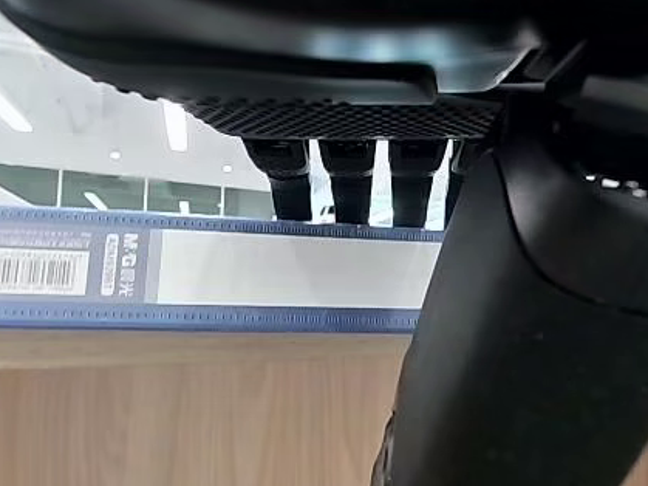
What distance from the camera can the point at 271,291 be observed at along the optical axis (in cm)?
12.1

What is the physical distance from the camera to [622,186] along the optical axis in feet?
0.171

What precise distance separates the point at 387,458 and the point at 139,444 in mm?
286

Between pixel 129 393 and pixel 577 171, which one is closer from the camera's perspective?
pixel 577 171

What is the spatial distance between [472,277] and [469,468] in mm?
30

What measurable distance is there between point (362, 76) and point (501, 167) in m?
0.022

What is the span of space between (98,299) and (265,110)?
64 millimetres

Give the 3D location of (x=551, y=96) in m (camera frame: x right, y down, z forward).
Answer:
(0.028, -0.018, 0.055)

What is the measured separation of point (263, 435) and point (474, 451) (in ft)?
0.992

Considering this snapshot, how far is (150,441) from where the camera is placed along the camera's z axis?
1.082ft

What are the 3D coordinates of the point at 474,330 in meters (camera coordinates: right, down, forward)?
(0.020, 0.012, 0.062)

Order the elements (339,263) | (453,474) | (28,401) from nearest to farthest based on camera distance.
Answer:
(453,474), (339,263), (28,401)

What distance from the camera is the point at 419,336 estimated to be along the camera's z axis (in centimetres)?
7.6

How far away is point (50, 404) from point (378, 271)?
10.77 inches

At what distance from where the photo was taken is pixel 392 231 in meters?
0.128

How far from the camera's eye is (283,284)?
0.398ft

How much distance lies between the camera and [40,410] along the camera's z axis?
0.310 metres

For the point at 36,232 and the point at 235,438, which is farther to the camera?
the point at 235,438

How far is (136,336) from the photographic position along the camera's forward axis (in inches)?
4.80

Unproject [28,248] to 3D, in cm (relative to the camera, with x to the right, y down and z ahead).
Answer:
(-6.8, 0.1, 12.2)

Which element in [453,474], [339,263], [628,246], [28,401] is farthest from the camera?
[28,401]

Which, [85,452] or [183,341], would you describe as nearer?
[183,341]

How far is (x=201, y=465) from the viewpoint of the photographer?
341mm
